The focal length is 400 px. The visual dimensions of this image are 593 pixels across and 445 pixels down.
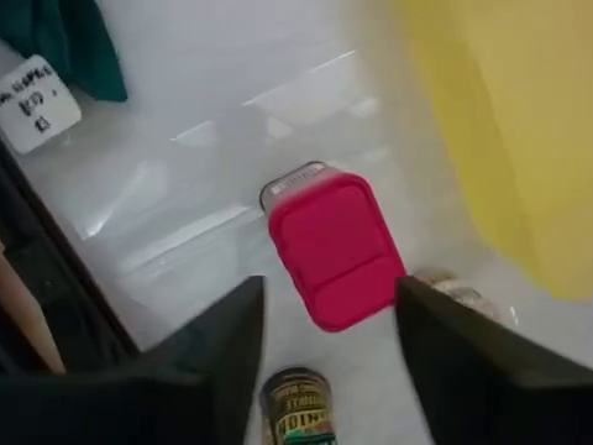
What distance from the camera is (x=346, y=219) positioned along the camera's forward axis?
159mm

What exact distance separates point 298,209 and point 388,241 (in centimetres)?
3.9

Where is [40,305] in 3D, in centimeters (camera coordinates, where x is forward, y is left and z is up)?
(21.5, 13.8, -4.5)

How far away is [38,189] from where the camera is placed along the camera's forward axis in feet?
0.77

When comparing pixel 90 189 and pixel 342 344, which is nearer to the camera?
pixel 90 189

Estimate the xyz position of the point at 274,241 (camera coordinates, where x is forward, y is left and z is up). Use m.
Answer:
(0.162, 0.009, -0.008)

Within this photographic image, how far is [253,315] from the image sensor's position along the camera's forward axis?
0.09 metres

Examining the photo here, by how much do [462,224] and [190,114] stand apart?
7.41 inches

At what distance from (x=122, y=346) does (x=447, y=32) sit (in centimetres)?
27.6

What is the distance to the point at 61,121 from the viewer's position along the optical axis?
215 millimetres

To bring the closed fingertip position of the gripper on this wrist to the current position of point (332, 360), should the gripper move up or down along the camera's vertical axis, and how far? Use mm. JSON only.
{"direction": "down", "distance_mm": 78}

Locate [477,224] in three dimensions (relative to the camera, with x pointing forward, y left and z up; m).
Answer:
(0.270, -0.123, -0.001)

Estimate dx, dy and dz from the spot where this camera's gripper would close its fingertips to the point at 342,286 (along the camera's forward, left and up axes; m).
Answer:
(0.053, -0.008, -0.006)

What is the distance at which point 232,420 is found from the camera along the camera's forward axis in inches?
2.86

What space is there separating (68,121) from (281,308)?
0.17m

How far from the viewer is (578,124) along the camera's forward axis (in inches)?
10.27

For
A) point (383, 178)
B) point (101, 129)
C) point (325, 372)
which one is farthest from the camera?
point (325, 372)

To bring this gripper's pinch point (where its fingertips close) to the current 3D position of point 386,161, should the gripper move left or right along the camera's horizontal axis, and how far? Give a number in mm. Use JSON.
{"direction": "right", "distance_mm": 46}

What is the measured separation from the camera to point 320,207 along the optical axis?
158 millimetres

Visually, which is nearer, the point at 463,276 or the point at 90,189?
the point at 90,189

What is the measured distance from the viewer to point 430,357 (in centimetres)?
8.3

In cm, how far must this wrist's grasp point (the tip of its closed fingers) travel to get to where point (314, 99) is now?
16.0

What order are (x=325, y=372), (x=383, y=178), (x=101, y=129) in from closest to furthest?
1. (x=101, y=129)
2. (x=383, y=178)
3. (x=325, y=372)

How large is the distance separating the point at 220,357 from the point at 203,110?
0.20 m

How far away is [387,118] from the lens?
246 millimetres

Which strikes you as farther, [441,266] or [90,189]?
[441,266]
